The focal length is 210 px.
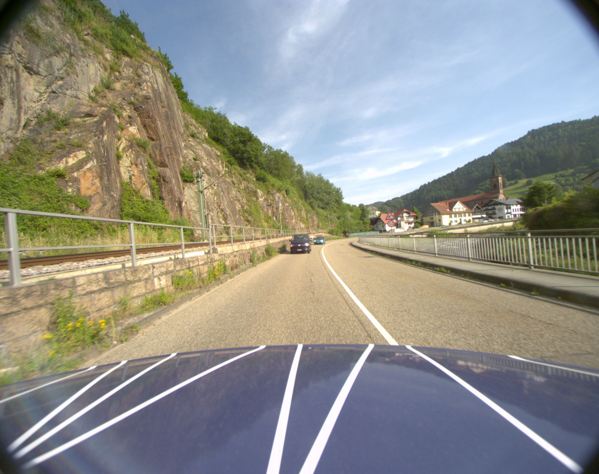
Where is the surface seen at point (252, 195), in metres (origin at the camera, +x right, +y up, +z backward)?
(-10.69, 9.74, -46.47)

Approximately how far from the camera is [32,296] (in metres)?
2.95

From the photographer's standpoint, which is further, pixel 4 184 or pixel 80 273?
pixel 4 184

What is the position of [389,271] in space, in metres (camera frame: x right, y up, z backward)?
(3.73, -1.34, -8.76)

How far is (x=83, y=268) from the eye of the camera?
572 cm

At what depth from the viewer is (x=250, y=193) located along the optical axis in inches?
1836

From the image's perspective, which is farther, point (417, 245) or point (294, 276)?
point (417, 245)

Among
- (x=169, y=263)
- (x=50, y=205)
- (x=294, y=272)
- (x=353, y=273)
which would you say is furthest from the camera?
(x=50, y=205)

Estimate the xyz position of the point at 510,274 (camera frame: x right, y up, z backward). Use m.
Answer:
(6.20, -1.03, -6.22)

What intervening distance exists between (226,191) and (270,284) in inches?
1184

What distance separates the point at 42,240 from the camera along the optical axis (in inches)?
386

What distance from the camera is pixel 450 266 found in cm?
826

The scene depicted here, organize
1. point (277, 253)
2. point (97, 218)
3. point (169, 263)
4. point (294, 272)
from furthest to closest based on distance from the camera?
point (277, 253) > point (97, 218) > point (294, 272) > point (169, 263)

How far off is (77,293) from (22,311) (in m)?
0.66

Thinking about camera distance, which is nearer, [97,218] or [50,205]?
[50,205]

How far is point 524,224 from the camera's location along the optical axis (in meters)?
48.8

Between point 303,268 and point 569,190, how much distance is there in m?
51.3

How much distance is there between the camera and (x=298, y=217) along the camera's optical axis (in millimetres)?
66644

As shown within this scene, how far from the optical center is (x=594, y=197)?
32.0 metres

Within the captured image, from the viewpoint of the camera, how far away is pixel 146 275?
4924 millimetres

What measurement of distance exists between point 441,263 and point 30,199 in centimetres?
2019

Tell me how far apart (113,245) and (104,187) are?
6.16 meters

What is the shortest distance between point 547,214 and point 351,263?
4630cm
